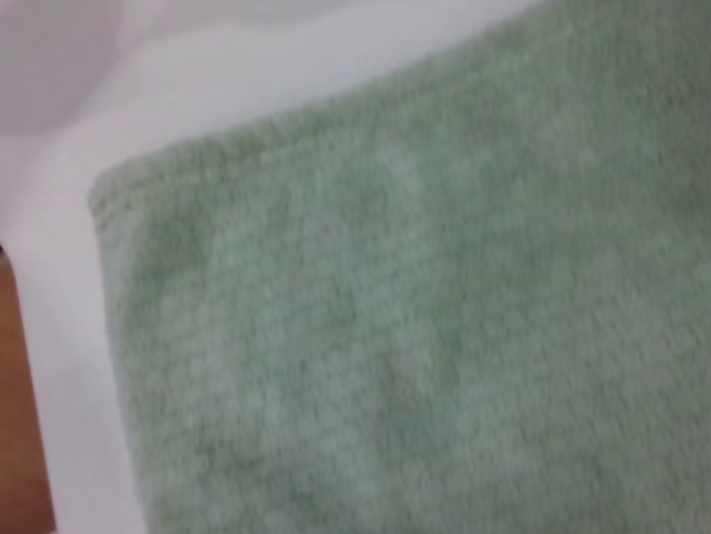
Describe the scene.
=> A soft green cloth with a stitched hem lies on a white surface, filling most of the view. One of its corners points to the upper left, and a bit of brown surface shows at the left edge. The picture is slightly blurry, with soft grey shadows at the top left.
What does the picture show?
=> A blurry close-up of a green, towel-like cloth lying on a white surface.
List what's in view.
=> Green cloth, white surface, brown surface
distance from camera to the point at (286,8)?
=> 34.2cm.
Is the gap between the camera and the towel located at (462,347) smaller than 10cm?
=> Nope.
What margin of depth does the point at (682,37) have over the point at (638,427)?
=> 3.9cm.
